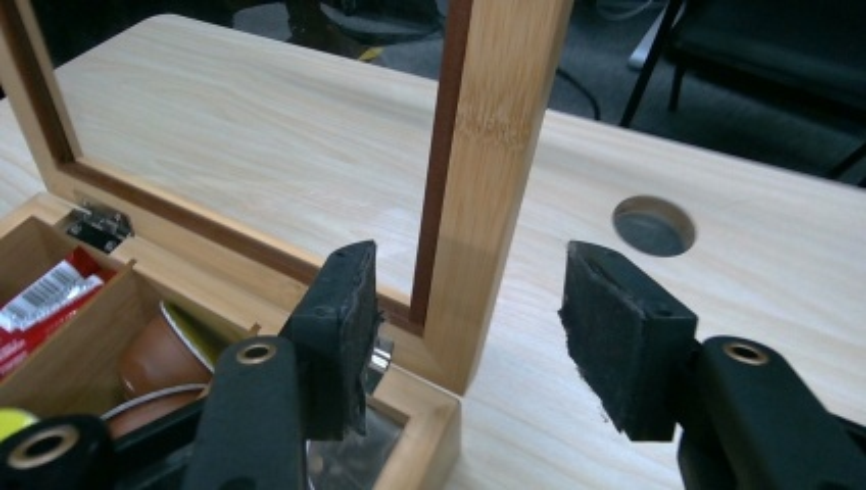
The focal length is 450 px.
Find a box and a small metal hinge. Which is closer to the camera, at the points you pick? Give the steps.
Box: at (209, 260), depth ≈ 17.8 cm
Small metal hinge: at (101, 227), depth ≈ 20.2 cm
Comparison: 17.8 < 20.2
Closer: box
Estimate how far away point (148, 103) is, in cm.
38.5
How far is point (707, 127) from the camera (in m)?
1.247
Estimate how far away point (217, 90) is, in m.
0.391
